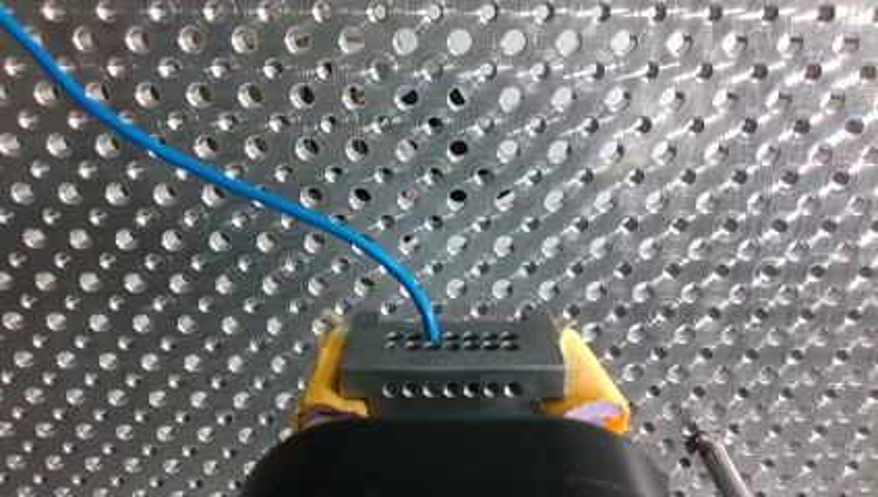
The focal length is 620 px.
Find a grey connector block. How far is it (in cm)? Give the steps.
Location: (479, 373)
Edge pixels: (342, 363), (564, 363)
Span in the image = 564 - 342 = 222 px
Real span ~ 4.2 cm
Depth = focal length * real span / span in the image = 620 * 4.2 / 222 = 11.7 cm
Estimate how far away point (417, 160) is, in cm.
24.9
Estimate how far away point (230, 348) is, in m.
0.28
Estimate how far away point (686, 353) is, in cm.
27.8
